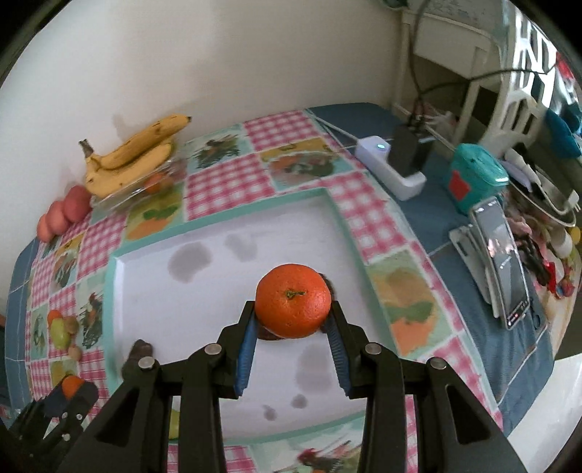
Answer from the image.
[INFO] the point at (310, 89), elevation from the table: 0.044 meters.
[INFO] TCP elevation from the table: 0.090 meters.
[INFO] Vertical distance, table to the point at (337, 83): 0.056 meters.
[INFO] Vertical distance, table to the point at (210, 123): 0.018 meters.
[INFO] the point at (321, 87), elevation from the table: 0.047 meters.
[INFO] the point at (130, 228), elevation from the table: 0.000 meters.
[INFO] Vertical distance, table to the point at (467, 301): 0.000 meters.
